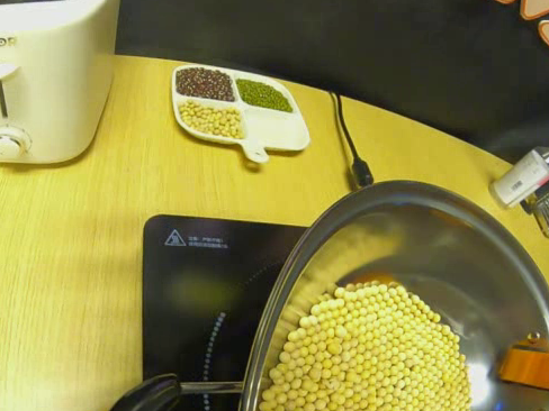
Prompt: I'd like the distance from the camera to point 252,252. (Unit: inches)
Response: 9.0 inches

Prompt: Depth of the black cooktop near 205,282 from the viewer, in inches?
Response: 8.0 inches

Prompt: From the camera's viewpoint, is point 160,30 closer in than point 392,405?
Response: no

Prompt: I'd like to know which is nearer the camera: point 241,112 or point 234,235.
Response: point 234,235

